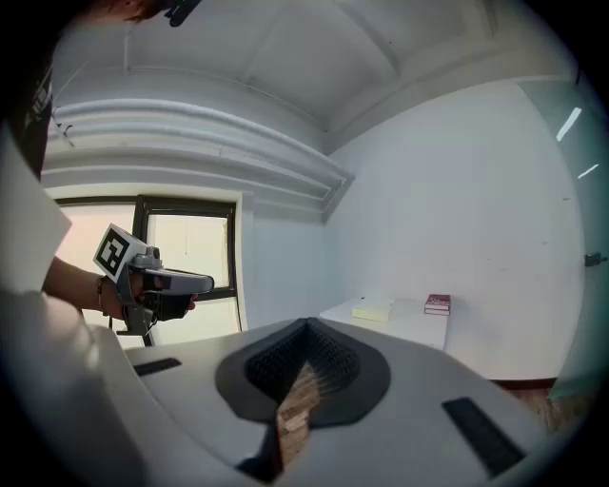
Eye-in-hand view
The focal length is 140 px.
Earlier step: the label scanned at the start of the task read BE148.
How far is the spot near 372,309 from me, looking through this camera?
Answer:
Around 85 cm.
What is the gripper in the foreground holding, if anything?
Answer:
Nothing that can be seen
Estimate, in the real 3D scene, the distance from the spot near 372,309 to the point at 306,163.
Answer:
Around 139 cm.
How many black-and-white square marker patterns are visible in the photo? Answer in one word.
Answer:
One
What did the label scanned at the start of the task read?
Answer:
The label read BE148.
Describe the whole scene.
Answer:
A fisheye view shows a room with white walls, pipes running along the upper wall and a dark-framed window on the left. A person's hand holds a grey and black device with a black-and-white square marker on it. On a white surface near the far wall are a pale yellow item and a dark red or pink book-like item, with the camera's own gripper in the foreground.
